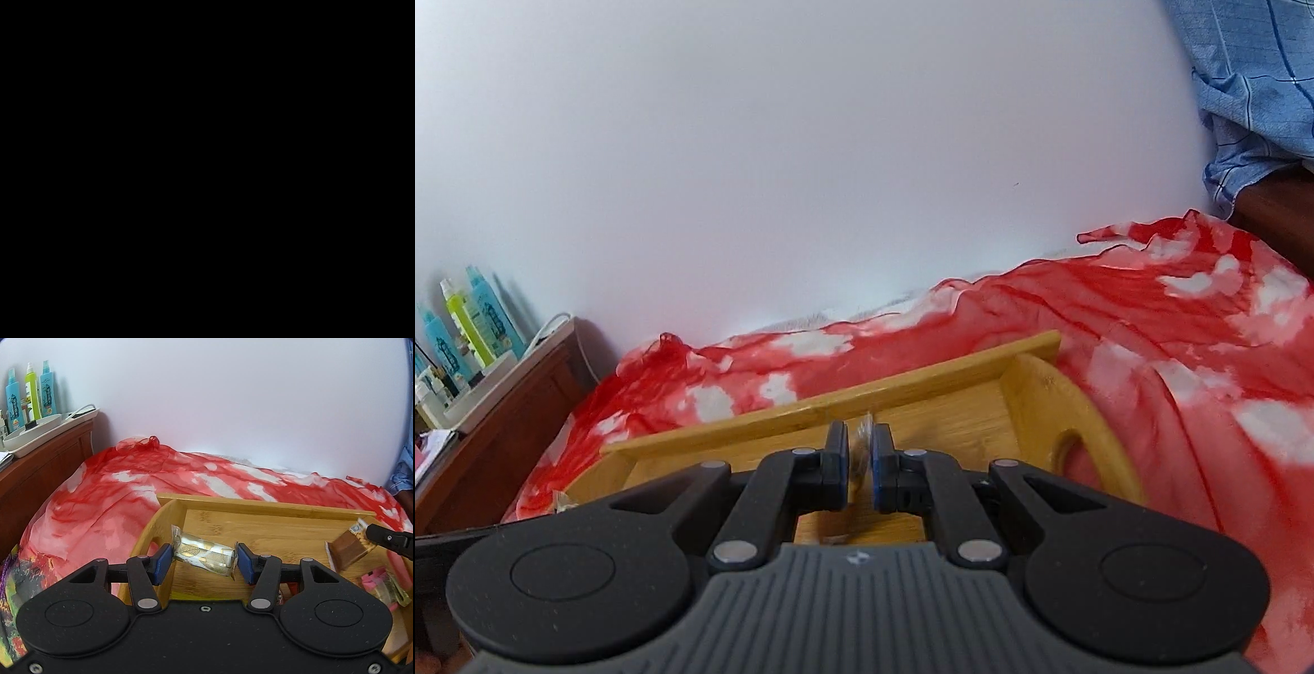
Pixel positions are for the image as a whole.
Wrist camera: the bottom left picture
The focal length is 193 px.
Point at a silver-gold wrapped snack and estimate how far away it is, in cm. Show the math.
Position in the image: (204, 557)
Edges: (196, 566), (206, 540)
Apparent size = sqrt((206 - 196)^2 + (566 - 540)^2) = 28 px
Real size ≈ 2.2 cm
Depth = focal length * real size / apparent size = 193 * 2.2 / 28 = 15.2 cm
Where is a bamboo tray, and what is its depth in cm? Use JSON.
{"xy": [258, 506], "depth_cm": 25.5}
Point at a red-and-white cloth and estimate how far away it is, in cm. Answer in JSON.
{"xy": [108, 498], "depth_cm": 29.8}
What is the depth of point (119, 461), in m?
0.431
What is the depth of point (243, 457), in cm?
50.3
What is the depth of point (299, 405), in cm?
39.8
